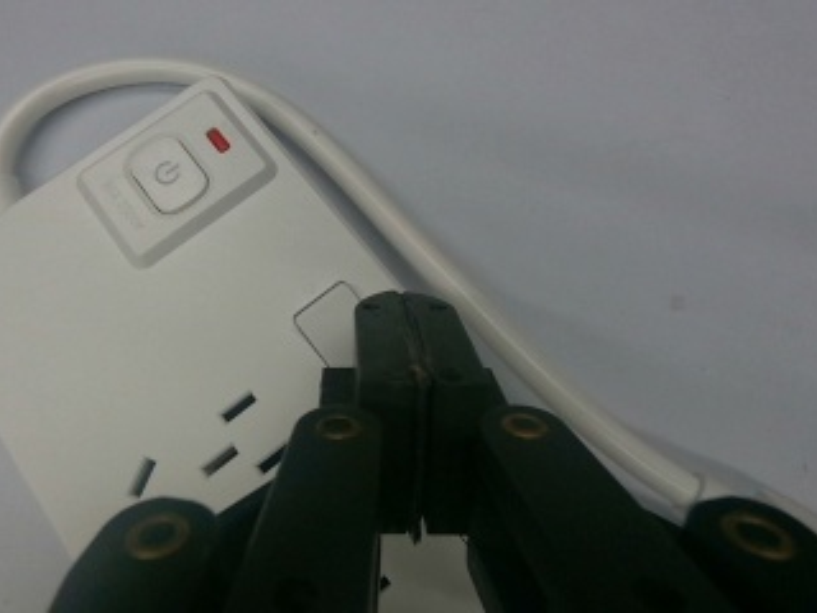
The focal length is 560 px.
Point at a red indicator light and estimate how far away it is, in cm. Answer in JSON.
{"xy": [218, 141], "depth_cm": 12.6}
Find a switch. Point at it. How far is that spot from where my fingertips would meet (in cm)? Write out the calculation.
Where the fingertips would meet: pixel (395, 338), depth ≈ 11.2 cm
Switch: pixel (167, 172), depth ≈ 12.4 cm
Forward = object depth - fingertip depth = 12.4 - 11.2 = 1.2 cm
Right of the fingertips ≈ -5.0 cm
Down from the fingertips ≈ -3.6 cm
Total distance = √(forward² + right² + down²) = √(1.2² + (-5.0)² + (-3.6)²) = 6.3 cm
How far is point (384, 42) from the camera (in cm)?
16.2
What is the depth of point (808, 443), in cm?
13.2
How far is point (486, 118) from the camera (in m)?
0.155
